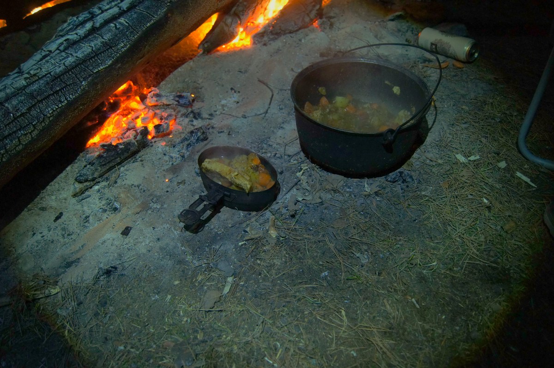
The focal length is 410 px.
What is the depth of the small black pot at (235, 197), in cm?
82.5
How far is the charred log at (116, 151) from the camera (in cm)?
92.9
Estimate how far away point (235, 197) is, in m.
0.793
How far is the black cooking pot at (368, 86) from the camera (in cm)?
93.9
